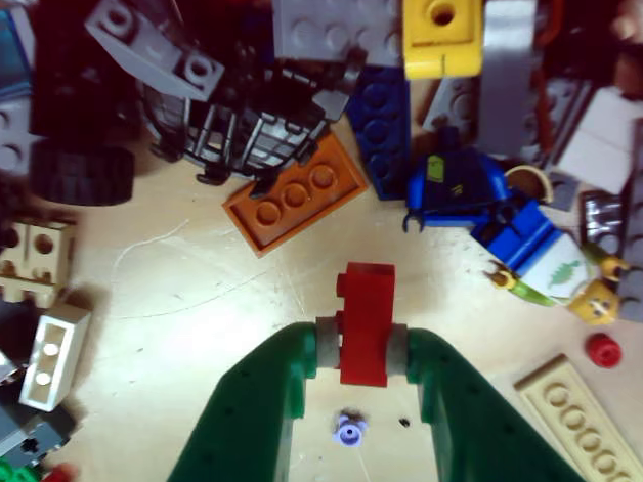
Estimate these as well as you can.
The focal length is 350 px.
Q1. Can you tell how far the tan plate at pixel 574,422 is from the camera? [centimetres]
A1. 16.6 cm from the camera.

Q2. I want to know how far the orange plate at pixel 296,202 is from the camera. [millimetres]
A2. Roughly 146 mm.

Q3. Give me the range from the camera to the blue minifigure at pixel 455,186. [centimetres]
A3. Depth: 13.3 cm.

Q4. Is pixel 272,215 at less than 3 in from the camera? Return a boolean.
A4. False

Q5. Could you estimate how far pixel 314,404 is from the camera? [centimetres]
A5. Around 16.5 cm.

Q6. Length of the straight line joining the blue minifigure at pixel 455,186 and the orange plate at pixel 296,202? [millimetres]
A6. They're about 62 mm apart.

